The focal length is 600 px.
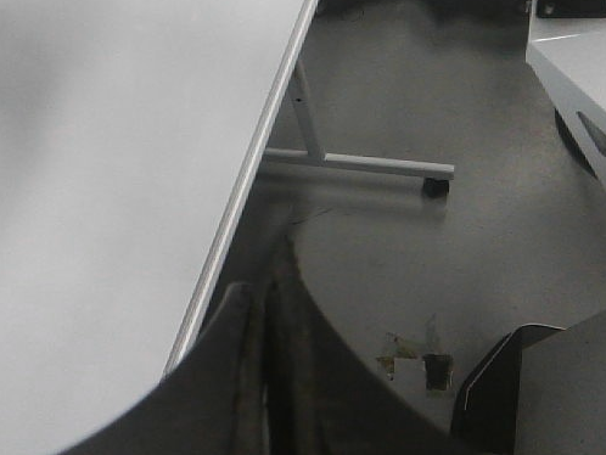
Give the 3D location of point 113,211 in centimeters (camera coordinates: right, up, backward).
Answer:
(-14.6, 1.3, -45.3)

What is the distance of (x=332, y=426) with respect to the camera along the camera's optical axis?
0.236 feet

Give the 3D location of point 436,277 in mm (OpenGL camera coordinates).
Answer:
(266, -100, -1225)

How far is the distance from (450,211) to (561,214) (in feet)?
0.697

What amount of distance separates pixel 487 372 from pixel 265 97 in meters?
0.637

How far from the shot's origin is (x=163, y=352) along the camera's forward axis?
18.39 inches

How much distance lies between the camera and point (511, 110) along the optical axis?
1.399m

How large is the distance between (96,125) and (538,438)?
0.648 meters

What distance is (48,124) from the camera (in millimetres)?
429

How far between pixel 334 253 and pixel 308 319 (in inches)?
46.95

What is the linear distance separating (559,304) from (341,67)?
79.7cm

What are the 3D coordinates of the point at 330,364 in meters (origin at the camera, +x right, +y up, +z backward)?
(0.004, -0.020, -0.088)

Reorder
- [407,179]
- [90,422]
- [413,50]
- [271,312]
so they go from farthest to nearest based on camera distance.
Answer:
1. [413,50]
2. [407,179]
3. [90,422]
4. [271,312]

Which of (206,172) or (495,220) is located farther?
(495,220)

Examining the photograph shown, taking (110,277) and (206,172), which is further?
(206,172)

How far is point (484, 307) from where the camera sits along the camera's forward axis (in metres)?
1.177

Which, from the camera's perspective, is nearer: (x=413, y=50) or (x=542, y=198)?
(x=542, y=198)

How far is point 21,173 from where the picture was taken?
413 mm

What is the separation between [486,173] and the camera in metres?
1.326

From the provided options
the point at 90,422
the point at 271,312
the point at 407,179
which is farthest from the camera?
the point at 407,179

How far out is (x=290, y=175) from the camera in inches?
55.98

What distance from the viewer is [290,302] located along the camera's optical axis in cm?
10.7

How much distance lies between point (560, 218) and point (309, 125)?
1.764ft
